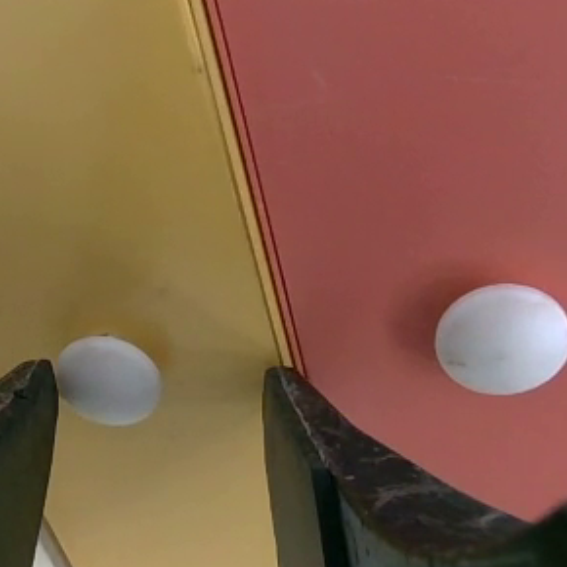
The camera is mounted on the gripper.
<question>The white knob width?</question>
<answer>0.020 meters</answer>
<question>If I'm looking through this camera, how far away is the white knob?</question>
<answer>0.142 meters</answer>
